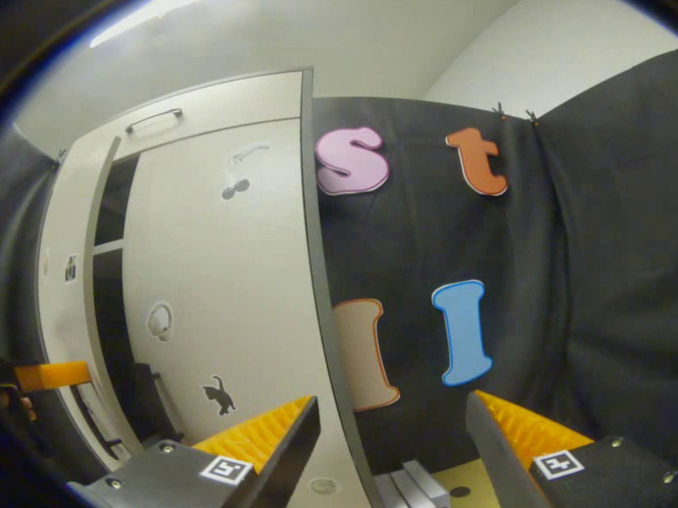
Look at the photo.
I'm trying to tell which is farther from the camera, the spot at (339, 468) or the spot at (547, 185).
the spot at (547, 185)

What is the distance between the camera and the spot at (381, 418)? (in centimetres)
approximately 56.4 cm

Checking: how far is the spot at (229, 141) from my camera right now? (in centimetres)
approximately 33.8 cm

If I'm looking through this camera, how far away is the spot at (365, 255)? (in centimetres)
approximately 64.6 cm

